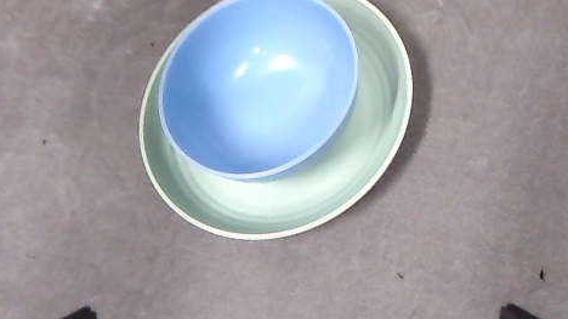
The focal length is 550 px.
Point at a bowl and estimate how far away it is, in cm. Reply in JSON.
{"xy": [259, 79], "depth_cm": 42.3}
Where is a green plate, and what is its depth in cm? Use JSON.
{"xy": [285, 205], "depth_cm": 37.9}
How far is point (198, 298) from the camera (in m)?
0.378
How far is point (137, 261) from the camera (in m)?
0.401
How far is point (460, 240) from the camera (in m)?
0.342
